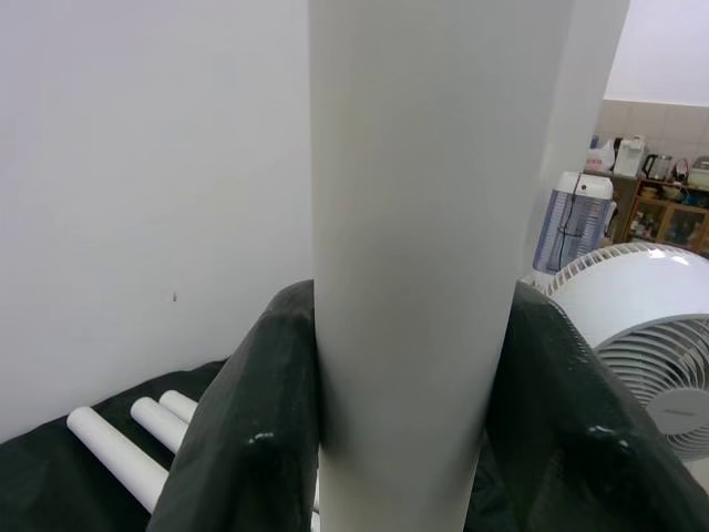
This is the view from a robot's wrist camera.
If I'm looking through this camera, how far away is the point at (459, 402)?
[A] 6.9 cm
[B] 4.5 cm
A

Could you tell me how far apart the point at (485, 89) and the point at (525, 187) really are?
1.4 cm

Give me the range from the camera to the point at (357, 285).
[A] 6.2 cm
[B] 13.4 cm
A

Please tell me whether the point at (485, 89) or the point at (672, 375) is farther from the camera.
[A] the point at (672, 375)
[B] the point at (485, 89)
A

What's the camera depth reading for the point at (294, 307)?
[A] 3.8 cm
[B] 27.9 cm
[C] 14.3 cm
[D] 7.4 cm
D

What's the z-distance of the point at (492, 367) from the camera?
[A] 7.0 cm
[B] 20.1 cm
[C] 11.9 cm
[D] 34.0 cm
A

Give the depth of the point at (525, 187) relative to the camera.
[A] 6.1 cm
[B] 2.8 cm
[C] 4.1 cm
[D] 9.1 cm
A

